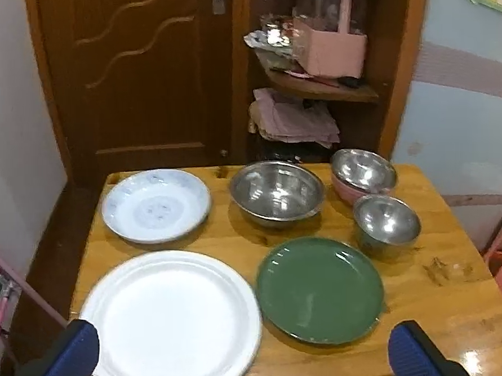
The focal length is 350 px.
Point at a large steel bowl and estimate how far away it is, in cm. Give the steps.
Position in the image: (275, 192)
Endpoints: (230, 194), (324, 194)
Apparent size = 324 - 230 = 94 px
Actual size ~ 15.0 cm
Depth = focal length * actual size / apparent size = 350 * 15.0 / 94 = 55.9 cm
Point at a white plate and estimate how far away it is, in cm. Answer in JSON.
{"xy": [174, 317], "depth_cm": 43.1}
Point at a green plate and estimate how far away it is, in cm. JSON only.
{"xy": [319, 289], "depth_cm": 45.7}
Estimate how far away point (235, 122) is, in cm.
153.9
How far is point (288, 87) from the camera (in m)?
0.896
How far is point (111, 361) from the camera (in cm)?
37.2
